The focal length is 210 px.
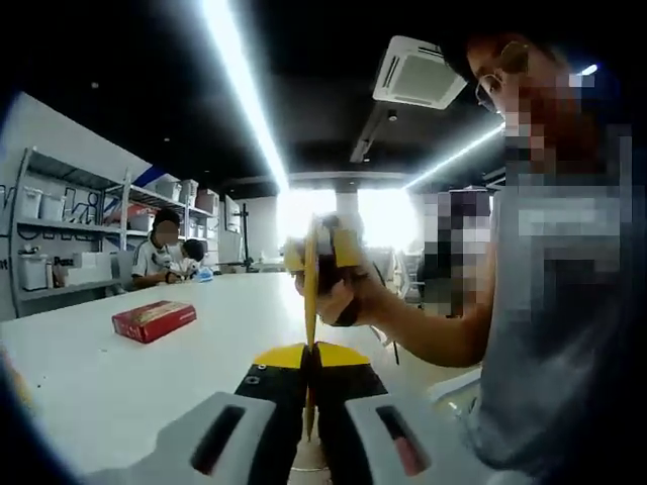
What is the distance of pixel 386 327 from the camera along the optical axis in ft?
0.861

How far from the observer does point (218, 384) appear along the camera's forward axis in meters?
0.254

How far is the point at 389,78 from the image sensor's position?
1463mm

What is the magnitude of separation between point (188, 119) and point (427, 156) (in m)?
4.172

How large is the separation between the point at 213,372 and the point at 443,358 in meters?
0.376

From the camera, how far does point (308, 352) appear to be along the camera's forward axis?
4.13 inches

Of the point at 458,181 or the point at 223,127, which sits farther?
the point at 458,181

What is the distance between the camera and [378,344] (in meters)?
0.393

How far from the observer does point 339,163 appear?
424.1 cm

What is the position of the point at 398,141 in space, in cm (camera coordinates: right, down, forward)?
(141.2, -176.0, 315.8)

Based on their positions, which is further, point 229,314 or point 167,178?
point 167,178

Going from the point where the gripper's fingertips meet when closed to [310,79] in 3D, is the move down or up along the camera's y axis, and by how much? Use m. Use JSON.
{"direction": "up", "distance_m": 1.814}

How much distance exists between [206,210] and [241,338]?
14.606 ft

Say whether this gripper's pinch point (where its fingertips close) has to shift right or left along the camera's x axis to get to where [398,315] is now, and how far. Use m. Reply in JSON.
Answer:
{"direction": "right", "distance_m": 0.113}

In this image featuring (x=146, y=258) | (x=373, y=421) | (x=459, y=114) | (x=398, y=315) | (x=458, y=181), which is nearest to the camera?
(x=373, y=421)

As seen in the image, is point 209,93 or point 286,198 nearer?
point 209,93

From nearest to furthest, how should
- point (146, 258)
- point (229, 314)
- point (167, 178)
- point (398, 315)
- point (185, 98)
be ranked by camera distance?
point (398, 315)
point (229, 314)
point (146, 258)
point (185, 98)
point (167, 178)

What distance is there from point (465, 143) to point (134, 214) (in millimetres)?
5538

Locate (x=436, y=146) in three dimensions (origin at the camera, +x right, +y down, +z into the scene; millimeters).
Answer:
(2144, -1764, 3077)

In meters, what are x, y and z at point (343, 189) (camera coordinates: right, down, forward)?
(0.668, -1.381, 5.204)

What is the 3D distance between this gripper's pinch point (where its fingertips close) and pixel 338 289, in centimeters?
9.6

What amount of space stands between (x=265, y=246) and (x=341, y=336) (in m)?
4.716

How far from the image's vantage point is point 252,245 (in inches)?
197.14

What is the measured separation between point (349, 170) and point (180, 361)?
4719 millimetres

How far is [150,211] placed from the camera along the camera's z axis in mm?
2654

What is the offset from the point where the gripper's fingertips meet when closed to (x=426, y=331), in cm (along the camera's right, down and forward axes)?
(15.9, 7.4, 13.2)

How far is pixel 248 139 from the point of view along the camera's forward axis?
9.563 feet
